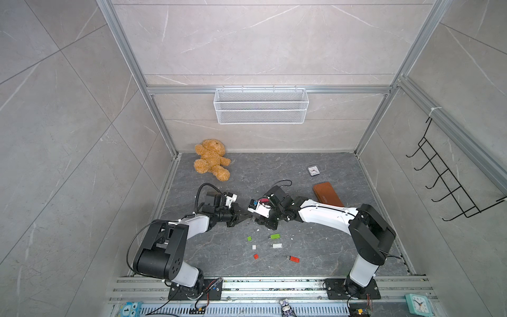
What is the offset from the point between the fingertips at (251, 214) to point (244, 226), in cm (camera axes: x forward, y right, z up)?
5.2, -3.6, -6.7
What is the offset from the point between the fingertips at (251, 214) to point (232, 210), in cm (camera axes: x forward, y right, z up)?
-5.9, -7.9, 3.1
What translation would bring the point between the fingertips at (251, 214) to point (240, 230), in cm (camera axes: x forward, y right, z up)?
3.8, -5.2, -8.1
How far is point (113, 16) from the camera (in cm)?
71.0
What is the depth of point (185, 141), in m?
1.19
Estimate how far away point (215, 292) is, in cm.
73.8
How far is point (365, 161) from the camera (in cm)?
122.6
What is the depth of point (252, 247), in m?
0.86
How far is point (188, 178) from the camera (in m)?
1.11
